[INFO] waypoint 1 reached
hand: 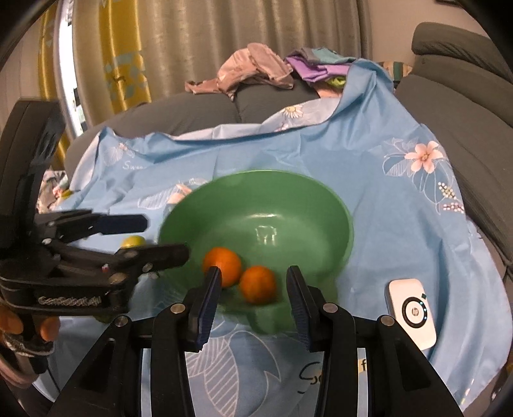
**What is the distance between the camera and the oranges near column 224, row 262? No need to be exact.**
around 211 mm

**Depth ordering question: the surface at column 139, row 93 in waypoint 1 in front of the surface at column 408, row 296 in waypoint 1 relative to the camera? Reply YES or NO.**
NO

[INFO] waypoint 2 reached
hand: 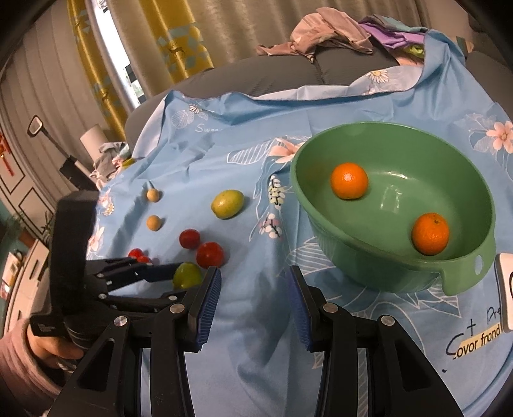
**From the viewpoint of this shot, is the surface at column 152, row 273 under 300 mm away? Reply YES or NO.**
YES

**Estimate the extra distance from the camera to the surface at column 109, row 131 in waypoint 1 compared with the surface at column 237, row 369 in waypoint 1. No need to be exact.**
around 341 mm

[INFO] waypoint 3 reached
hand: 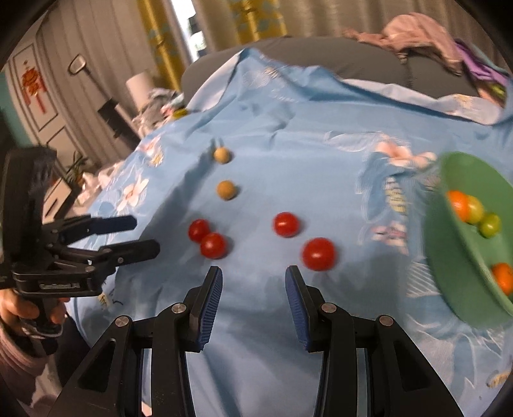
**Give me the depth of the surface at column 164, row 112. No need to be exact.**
around 642 mm

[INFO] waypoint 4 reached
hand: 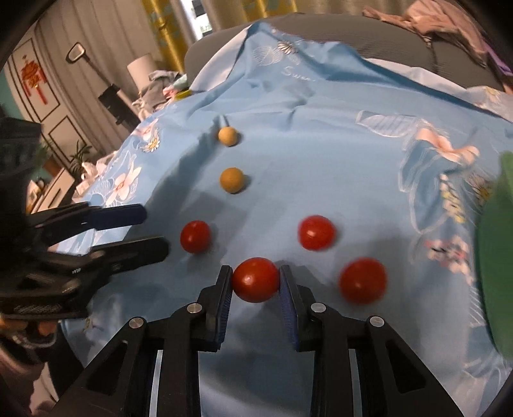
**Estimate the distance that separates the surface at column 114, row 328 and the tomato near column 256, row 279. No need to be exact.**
around 131 mm

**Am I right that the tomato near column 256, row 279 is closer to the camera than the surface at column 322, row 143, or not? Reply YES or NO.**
YES

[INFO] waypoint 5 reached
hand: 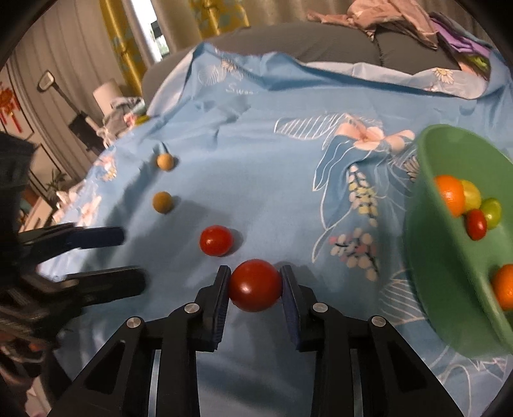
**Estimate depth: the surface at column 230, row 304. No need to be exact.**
around 136 mm

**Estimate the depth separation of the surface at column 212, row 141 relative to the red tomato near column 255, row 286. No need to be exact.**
around 163 mm

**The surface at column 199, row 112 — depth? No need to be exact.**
around 393 mm

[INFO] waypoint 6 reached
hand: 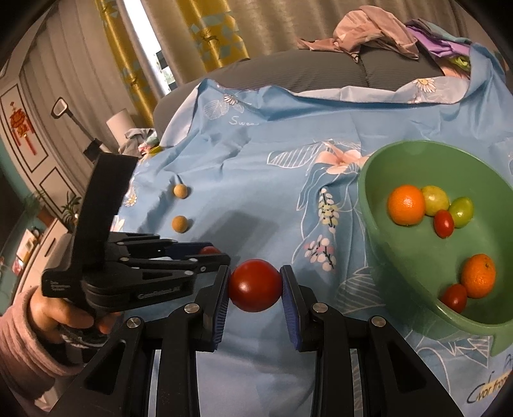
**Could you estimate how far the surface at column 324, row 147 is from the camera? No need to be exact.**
around 262 mm

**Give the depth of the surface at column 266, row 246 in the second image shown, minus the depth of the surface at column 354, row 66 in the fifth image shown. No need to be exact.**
-143 mm

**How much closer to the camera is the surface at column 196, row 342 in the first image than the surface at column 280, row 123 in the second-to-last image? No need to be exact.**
167 mm

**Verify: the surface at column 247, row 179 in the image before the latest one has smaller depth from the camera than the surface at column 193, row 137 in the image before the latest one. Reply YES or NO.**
YES

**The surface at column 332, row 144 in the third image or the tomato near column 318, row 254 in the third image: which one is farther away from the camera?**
the surface at column 332, row 144 in the third image

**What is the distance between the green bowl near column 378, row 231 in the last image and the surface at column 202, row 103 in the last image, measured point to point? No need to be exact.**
around 616 mm

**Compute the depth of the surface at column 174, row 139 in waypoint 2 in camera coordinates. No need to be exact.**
around 544 mm

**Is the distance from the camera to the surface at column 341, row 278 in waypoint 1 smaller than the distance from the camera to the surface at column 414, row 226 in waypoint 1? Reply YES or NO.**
YES

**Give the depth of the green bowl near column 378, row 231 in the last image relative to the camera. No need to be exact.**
around 98 mm

